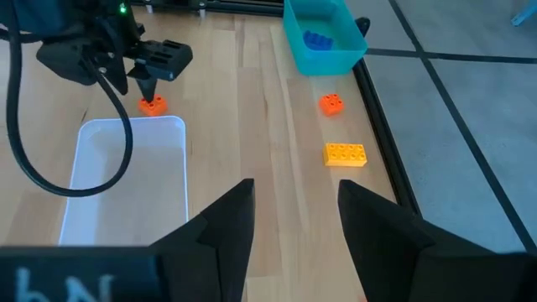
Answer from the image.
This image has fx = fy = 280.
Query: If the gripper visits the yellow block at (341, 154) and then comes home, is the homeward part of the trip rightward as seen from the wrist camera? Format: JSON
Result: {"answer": "no"}
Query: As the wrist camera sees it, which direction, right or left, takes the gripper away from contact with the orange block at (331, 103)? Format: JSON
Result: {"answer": "left"}
